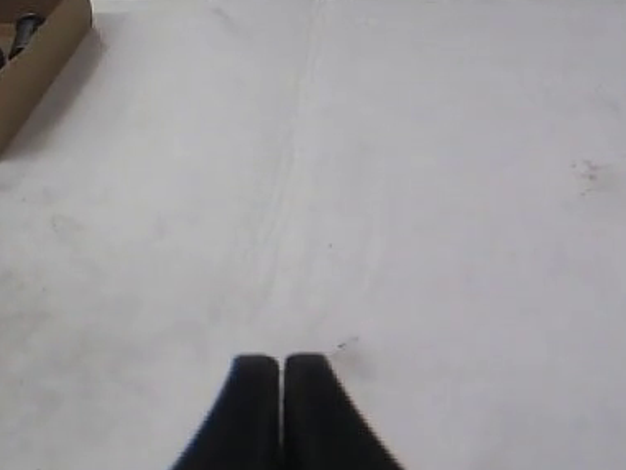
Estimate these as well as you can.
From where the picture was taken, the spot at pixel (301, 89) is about 42.2 centimeters away.
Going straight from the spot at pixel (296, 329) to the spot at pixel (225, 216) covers 7.3 centimeters.
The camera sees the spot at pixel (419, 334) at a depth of 29.9 centimeters.
